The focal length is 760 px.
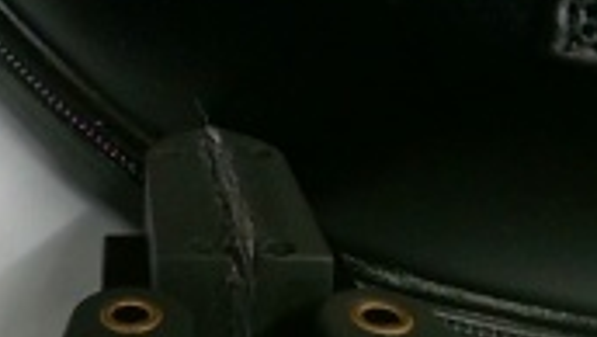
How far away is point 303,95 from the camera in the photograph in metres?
0.099

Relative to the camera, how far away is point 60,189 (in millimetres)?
125

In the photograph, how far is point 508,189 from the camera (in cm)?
10.0

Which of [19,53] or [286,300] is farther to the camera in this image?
[19,53]

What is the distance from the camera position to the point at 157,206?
8.6 centimetres

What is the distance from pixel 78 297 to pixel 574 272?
0.073 meters

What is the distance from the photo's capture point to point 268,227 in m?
0.084

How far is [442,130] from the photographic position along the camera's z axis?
9.8 centimetres

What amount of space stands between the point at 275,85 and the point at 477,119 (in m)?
0.025

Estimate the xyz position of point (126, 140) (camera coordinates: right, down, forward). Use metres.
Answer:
(-0.025, -0.004, 0.109)

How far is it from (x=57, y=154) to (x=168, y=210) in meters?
0.051

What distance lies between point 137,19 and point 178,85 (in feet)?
0.036

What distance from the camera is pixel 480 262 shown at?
0.344 feet

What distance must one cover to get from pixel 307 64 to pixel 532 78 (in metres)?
0.026

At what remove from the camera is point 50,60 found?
11.3cm

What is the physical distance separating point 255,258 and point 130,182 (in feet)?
0.112

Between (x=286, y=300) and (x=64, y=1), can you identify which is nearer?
(x=286, y=300)

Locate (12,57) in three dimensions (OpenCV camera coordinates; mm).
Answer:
(-44, -17, 111)

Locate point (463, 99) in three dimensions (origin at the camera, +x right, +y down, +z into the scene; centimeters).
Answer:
(1.9, -0.8, 9.6)

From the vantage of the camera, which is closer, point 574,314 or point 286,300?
point 286,300

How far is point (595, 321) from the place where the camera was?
10.7 cm
